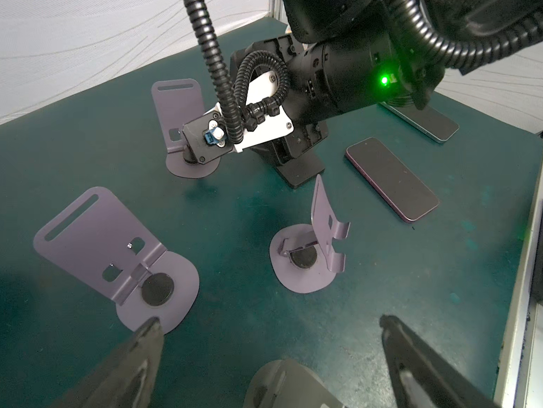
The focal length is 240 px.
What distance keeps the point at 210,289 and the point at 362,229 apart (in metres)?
0.211

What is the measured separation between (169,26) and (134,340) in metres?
0.623

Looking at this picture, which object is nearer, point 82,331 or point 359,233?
point 82,331

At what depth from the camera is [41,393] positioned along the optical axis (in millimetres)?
215

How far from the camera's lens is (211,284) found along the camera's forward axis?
0.900 feet

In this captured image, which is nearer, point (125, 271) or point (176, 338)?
point (125, 271)

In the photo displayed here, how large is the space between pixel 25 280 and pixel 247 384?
10.45 inches

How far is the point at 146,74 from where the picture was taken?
483 mm

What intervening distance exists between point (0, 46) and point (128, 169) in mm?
256

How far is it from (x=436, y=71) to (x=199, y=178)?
0.981 ft

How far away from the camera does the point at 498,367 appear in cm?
25.1

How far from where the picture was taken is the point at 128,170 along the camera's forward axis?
352 millimetres

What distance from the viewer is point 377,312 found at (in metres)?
0.271

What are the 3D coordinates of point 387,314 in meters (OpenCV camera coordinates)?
(0.131, 0.116, 0.270)

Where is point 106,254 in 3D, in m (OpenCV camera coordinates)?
(-0.136, 0.039, 0.195)

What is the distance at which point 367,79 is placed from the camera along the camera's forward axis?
154 millimetres

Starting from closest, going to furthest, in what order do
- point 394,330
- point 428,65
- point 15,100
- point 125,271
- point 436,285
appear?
point 394,330 < point 428,65 < point 125,271 < point 436,285 < point 15,100

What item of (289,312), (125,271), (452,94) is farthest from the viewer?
(452,94)

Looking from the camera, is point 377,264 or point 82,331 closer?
point 82,331

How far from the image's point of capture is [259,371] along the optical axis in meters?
0.234

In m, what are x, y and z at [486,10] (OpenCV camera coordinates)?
(0.103, -0.086, 0.109)

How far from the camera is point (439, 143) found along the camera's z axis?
43.0 centimetres

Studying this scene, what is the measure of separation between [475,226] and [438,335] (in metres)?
0.172
